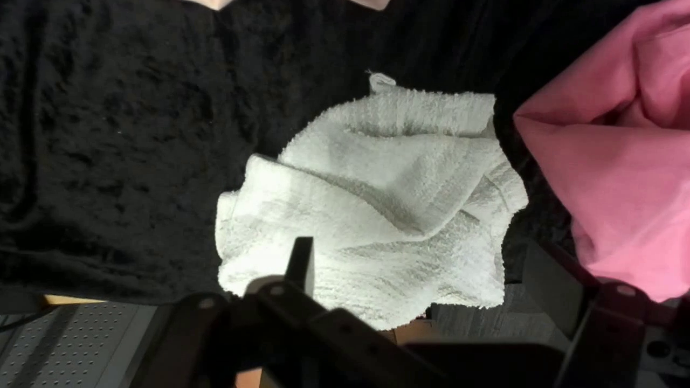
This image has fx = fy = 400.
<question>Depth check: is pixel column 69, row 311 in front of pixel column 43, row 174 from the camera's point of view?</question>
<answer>No.</answer>
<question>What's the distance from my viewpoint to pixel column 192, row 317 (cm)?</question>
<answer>10.1</answer>
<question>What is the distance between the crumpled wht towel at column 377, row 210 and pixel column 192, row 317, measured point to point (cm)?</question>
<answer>12.4</answer>
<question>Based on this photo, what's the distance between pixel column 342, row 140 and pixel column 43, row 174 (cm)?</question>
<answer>19.0</answer>
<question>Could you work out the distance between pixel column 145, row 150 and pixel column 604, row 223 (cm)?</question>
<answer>27.0</answer>
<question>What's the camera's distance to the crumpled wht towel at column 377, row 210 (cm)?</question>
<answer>20.9</answer>
